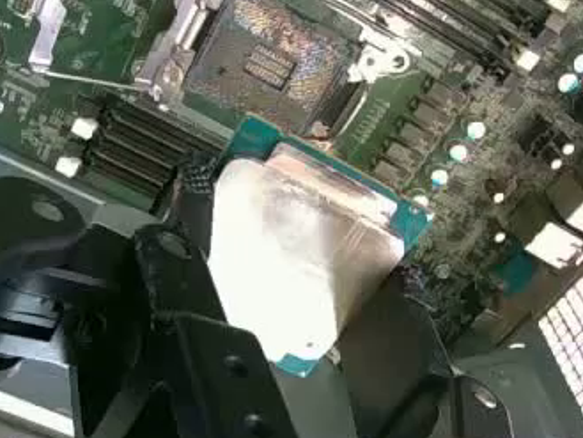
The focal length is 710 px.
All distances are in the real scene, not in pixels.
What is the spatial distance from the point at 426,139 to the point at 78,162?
155 mm

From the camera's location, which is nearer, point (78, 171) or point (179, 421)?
point (179, 421)

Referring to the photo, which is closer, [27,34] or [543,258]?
[27,34]

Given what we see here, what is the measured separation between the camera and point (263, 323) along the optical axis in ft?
0.490

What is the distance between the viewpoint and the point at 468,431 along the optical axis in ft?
0.339

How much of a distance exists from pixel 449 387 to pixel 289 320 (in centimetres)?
4.3

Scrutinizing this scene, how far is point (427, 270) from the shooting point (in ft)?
1.188

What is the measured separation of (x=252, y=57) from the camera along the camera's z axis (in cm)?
30.1

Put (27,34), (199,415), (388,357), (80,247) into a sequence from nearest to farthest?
(199,415)
(80,247)
(388,357)
(27,34)

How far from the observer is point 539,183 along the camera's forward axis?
1.110ft

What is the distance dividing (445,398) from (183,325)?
51 millimetres

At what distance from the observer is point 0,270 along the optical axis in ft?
0.288

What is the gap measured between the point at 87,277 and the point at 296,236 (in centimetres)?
5.3

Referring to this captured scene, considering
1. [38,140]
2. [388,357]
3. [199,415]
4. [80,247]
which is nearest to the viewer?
[199,415]

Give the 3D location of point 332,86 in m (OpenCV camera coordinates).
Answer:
(0.017, -0.056, 0.309)

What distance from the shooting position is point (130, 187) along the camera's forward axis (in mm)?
331

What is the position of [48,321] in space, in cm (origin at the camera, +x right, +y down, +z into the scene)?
(-3.7, 1.5, 10.3)

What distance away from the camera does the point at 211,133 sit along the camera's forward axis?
319mm

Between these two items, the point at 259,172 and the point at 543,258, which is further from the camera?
the point at 543,258

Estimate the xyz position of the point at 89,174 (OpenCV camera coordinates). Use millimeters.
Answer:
(-94, -20, 326)

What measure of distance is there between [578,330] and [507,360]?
3.3 cm

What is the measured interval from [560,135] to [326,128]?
0.340 ft

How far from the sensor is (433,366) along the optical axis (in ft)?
0.409
